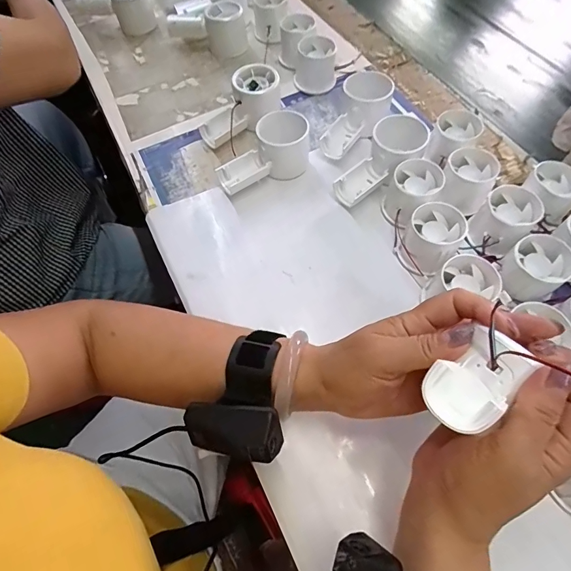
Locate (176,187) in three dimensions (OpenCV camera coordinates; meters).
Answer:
(-0.132, -0.118, 0.463)

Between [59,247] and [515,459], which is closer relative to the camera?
[515,459]

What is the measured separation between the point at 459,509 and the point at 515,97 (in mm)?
560

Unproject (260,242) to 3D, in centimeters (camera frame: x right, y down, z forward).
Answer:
(-2.7, -4.7, 41.9)

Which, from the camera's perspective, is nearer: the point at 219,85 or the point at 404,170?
the point at 404,170

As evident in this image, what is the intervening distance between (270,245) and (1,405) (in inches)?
10.42

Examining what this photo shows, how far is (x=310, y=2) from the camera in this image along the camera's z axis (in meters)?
0.654

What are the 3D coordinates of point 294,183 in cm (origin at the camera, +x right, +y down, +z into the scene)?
(1.1, -12.2, 46.0)

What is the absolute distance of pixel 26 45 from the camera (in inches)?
17.74

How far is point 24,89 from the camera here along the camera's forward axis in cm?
43.5

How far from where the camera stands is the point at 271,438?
0.254m

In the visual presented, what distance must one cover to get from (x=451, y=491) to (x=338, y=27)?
0.642 m

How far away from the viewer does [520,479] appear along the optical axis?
0.202 meters

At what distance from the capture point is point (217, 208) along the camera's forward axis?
44.0 centimetres

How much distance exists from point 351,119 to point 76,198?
0.456 m

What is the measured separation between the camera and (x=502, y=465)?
203 millimetres

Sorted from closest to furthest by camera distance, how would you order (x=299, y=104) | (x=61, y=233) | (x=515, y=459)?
(x=515, y=459), (x=299, y=104), (x=61, y=233)

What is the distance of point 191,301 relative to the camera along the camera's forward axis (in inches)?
15.52

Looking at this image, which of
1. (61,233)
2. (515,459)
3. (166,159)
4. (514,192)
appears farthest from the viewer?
(61,233)

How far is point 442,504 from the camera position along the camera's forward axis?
0.222 m

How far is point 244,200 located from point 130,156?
0.167 m

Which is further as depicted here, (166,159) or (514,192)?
(166,159)

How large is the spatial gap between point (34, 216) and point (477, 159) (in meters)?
0.586
